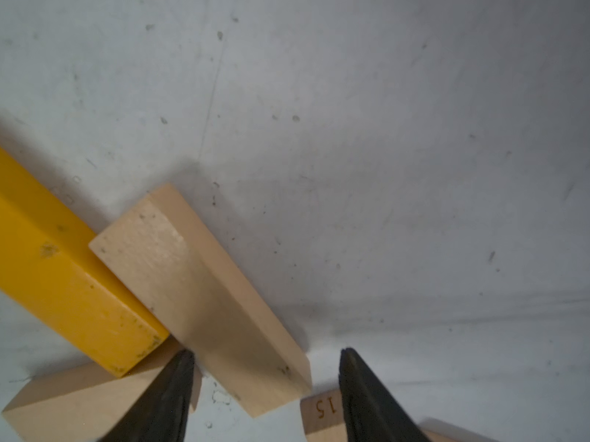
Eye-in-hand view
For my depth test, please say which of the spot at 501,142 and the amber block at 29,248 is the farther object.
The more distant is the spot at 501,142.
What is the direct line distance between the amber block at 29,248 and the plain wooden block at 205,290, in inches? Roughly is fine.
The distance is about 2 inches.
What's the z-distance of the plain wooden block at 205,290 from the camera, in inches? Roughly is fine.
Looks like 3 inches.
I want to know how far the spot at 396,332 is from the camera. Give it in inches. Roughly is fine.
About 4 inches from the camera.
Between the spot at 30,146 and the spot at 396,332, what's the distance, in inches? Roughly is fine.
About 6 inches, straight-line.
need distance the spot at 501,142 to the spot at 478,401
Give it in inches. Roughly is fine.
Close to 5 inches.
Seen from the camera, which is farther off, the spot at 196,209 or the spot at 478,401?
The spot at 478,401 is more distant.
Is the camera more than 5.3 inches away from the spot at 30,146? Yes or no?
no
